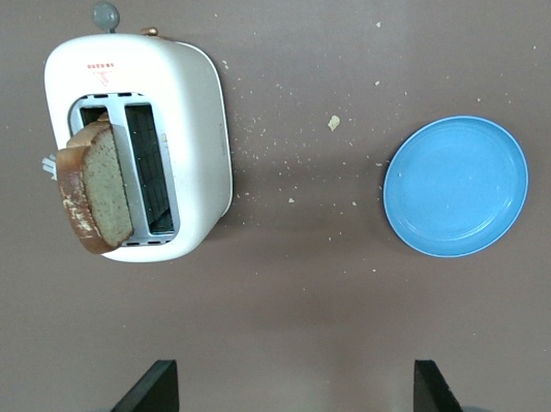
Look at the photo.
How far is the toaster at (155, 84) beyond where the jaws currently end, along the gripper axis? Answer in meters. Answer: About 0.213 meters.
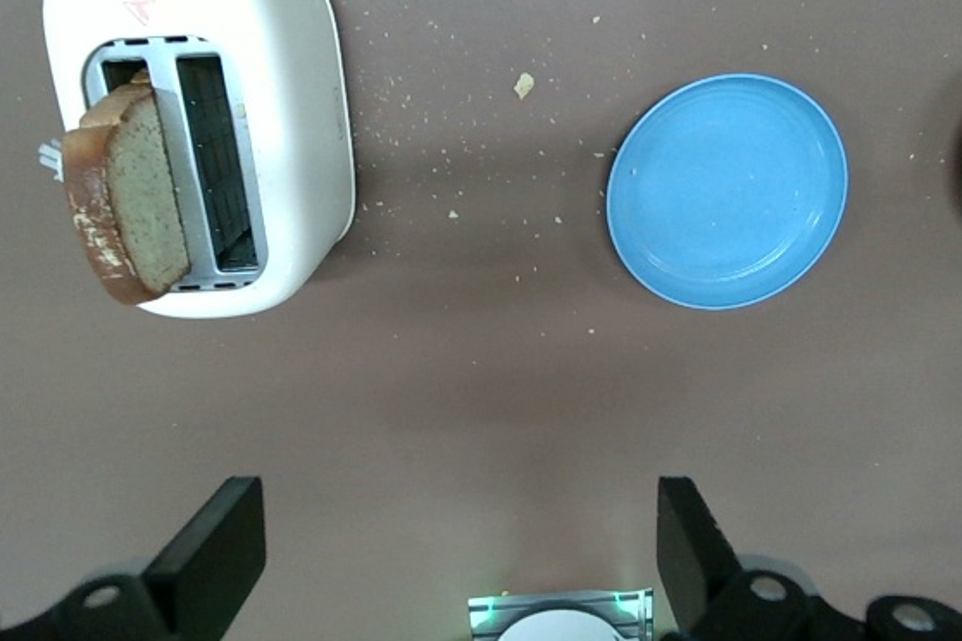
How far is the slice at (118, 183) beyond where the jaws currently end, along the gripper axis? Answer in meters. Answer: About 0.174 meters.
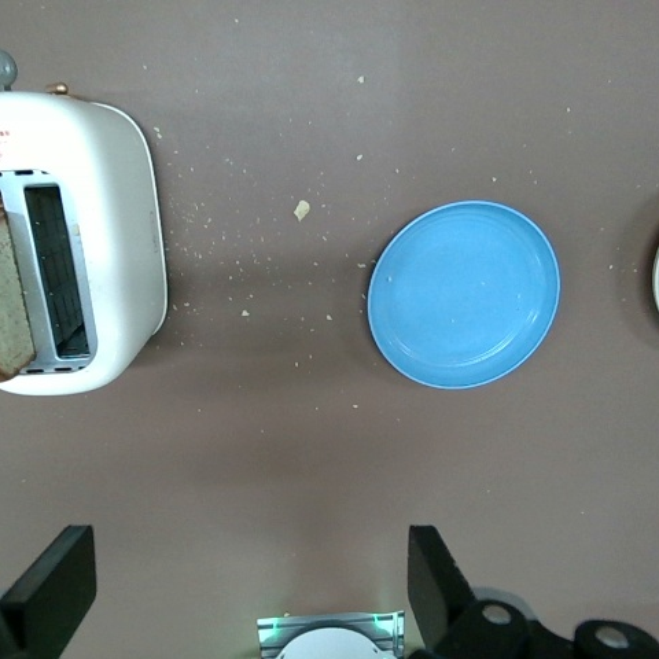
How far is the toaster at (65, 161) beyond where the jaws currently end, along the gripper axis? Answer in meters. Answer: About 0.213 meters.
